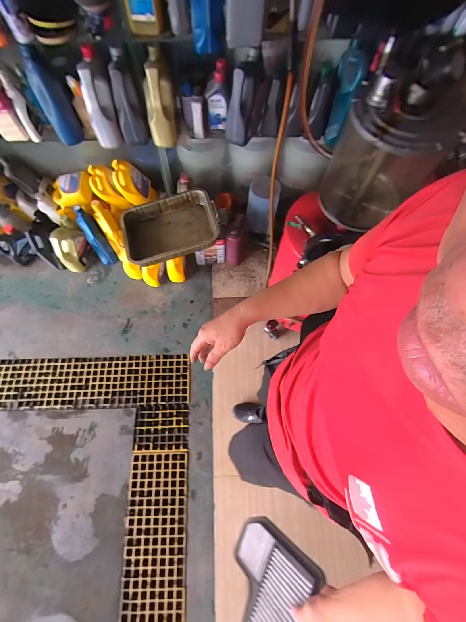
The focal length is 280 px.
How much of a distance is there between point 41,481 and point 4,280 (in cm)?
121.8

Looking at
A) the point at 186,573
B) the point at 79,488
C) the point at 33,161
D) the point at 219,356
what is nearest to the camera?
the point at 219,356

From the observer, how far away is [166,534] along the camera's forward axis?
1245 millimetres

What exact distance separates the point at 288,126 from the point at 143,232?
37.75 inches

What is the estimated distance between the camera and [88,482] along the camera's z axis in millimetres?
1321

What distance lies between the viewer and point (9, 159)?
143.3 cm

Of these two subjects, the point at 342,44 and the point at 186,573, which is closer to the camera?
the point at 186,573

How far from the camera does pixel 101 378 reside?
1.54 metres

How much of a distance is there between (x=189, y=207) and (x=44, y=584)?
2.02 meters

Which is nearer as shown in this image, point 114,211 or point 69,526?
point 69,526

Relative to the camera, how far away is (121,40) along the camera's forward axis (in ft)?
3.27

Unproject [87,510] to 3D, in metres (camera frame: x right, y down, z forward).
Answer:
(-0.707, 0.968, 1.274)

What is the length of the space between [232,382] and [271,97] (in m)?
1.44

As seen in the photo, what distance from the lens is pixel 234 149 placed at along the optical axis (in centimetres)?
176.7

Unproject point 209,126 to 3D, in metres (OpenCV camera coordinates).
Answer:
(-0.118, -0.896, 1.383)

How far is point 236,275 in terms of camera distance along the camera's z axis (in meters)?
1.85

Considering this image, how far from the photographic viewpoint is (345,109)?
136.9cm

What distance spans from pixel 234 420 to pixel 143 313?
0.84 metres

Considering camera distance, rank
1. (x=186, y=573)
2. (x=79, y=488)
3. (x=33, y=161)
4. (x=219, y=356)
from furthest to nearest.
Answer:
(x=33, y=161), (x=79, y=488), (x=186, y=573), (x=219, y=356)

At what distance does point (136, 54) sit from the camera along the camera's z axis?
3.455 ft

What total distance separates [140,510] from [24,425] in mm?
767

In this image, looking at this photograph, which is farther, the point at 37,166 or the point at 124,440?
the point at 37,166

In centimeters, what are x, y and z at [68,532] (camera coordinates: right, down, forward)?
(-78.9, 105.5, 124.7)
